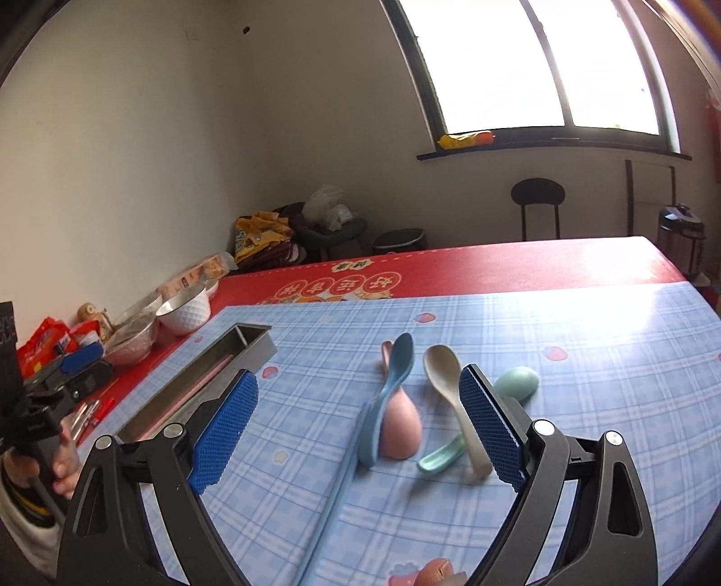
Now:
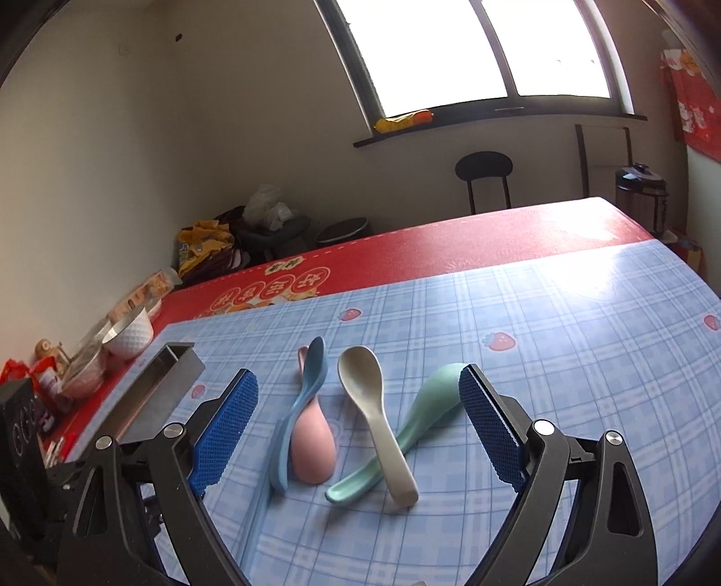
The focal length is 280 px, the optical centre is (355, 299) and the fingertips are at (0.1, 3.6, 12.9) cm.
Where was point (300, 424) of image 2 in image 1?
[389, 408]
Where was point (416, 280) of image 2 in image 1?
[484, 294]
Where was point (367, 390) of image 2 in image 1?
[450, 383]
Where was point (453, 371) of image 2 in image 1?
[520, 373]
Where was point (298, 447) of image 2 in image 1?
[387, 427]
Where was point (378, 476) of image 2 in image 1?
[459, 452]
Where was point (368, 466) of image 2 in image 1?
[451, 444]
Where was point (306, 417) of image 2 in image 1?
[395, 402]
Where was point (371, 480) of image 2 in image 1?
[453, 456]
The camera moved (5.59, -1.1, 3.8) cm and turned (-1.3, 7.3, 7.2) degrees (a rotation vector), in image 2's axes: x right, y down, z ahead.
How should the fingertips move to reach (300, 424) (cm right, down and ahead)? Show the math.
In image 1: (389, 408)
Lens distortion: too large to triangulate
Estimated depth ≈ 19.4 cm
Right of the camera ≈ -4.2 cm
Down from the camera ≈ 9.5 cm
Offset = (right, down, depth) − fingertips = (-4.2, 9.5, 19.4) − (0.1, 3.6, 12.9) = (-4.3, 5.9, 6.5) cm
Is that point where the fingertips would close? no
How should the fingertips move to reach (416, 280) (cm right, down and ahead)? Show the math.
In image 1: (484, 294)
Lens distortion: too large to triangulate
Estimated depth ≈ 35.5 cm
Right of the camera ≈ 7.9 cm
Down from the camera ≈ -2.5 cm
Offset = (right, down, depth) − fingertips = (7.9, -2.5, 35.5) − (0.1, 3.6, 12.9) = (7.8, -6.1, 22.6) cm
Is that point where the fingertips would close? no
